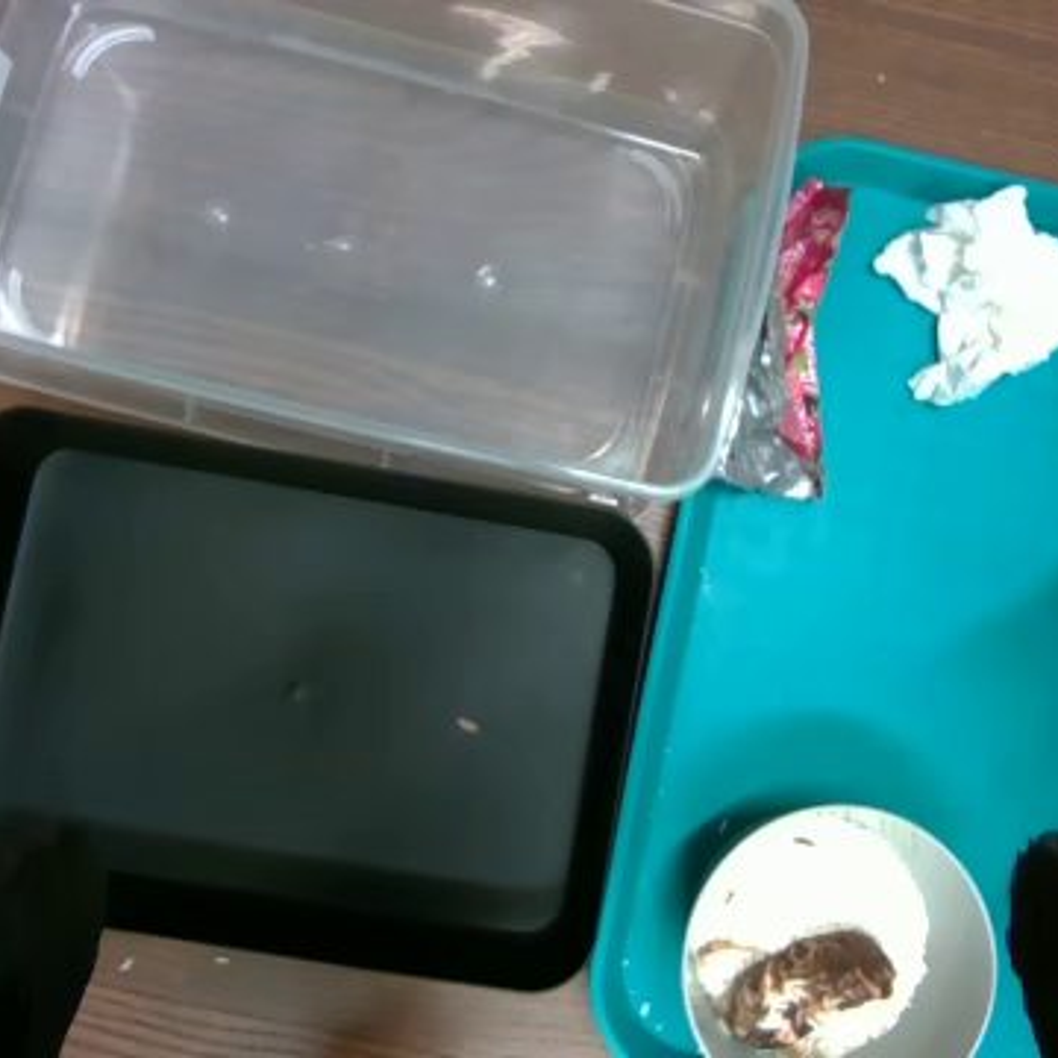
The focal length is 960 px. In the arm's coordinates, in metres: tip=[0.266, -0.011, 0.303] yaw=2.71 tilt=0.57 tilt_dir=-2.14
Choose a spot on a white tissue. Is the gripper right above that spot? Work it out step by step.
White tissue: pixel (991, 274)
Going straight down, the gripper lands at: (496, 688)
Gap right in the image ≈ 0.206 m
Gap up in the image ≈ 0.175 m
Image right, in the arm's axes = (cos(yaw), sin(yaw)) = (cos(2.71), sin(2.71)) = (-0.908, 0.418)
Image up, in the arm's axes = (-sin(yaw), cos(yaw)) = (-0.418, -0.908)
Move = gap right · image right + gap up · image up = 0.206 · (-0.908, 0.418) + 0.175 · (-0.418, -0.908) = (-0.260, -0.073) m
New position = tip + move = (0.266, -0.011) + (-0.260, -0.073) = (0.006, -0.084) m
Distance to move = √((-0.260)² + (-0.073)²) = 0.270 m
Lined up (within 0.02 m)? 0.270 ≥ 0.02, so no
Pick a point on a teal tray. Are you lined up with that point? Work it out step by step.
Teal tray: pixel (947, 633)
Going straight down, the gripper lands at: (496, 688)
Gap right in the image ≈ 0.196 m
Gap up in the image ≈ 0.024 m
Image right, in the arm's axes = (cos(yaw), sin(yaw)) = (cos(2.71), sin(2.71)) = (-0.908, 0.418)
Image up, in the arm's axes = (-sin(yaw), cos(yaw)) = (-0.418, -0.908)
Move = gap right · image right + gap up · image up = 0.196 · (-0.908, 0.418) + 0.024 · (-0.418, -0.908) = (-0.188, 0.060) m
New position = tip + move = (0.266, -0.011) + (-0.188, 0.060) = (0.078, 0.049) m
Distance to move = √((-0.188)² + 0.060²) = 0.197 m
Lined up (within 0.02 m)? 0.197 ≥ 0.02, so no
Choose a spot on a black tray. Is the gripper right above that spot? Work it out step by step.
Black tray: pixel (286, 700)
Going straight down, the gripper lands at: (496, 688)
Gap right in the image ≈ -0.087 m
Gap up in the image ≈ -0.006 m
Image right, in the arm's axes = (cos(yaw), sin(yaw)) = (cos(2.71), sin(2.71)) = (-0.908, 0.418)
Image up, in the arm's axes = (-sin(yaw), cos(yaw)) = (-0.418, -0.908)
Move = gap right · image right + gap up · image up = -0.087 · (-0.908, 0.418) + (-0.006) · (-0.418, -0.908) = (0.082, -0.031) m
New position = tip + move = (0.266, -0.011) + (0.082, -0.031) = (0.348, -0.042) m
Distance to move = √(0.082² + (-0.031)²) = 0.088 m
Lined up (within 0.02 m)? 0.088 ≥ 0.02, so no
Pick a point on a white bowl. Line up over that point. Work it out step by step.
White bowl: pixel (756, 891)
Going straight down, the gripper lands at: (496, 688)
Gap right in the image ≈ 0.107 m
Gap up in the image ≈ -0.082 m
Image right, in the arm's axes = (cos(yaw), sin(yaw)) = (cos(2.71), sin(2.71)) = (-0.908, 0.418)
Image up, in the arm's axes = (-sin(yaw), cos(yaw)) = (-0.418, -0.908)
Move = gap right · image right + gap up · image up = 0.107 · (-0.908, 0.418) + (-0.082) · (-0.418, -0.908) = (-0.063, 0.119) m
New position = tip + move = (0.266, -0.011) + (-0.063, 0.119) = (0.203, 0.108) m
Distance to move = √((-0.063)² + 0.119²) = 0.135 m
Already lined up (within 0.02 m)? 0.135 ≥ 0.02, so no
